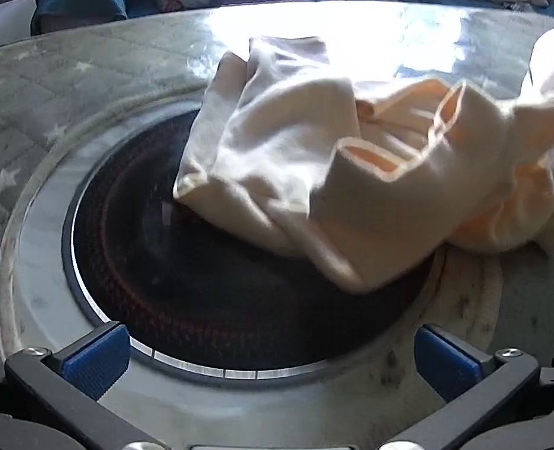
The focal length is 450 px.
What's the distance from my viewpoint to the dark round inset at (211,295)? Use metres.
Approximately 0.226 metres.
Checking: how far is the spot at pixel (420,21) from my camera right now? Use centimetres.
Roughly 49.3 centimetres.
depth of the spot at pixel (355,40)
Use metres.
About 0.439 metres.
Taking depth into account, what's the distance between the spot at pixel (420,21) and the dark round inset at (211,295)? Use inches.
Just about 17.7 inches.
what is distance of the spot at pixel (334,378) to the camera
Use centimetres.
19.4 centimetres from the camera.
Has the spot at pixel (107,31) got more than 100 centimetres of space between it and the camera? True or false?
False.
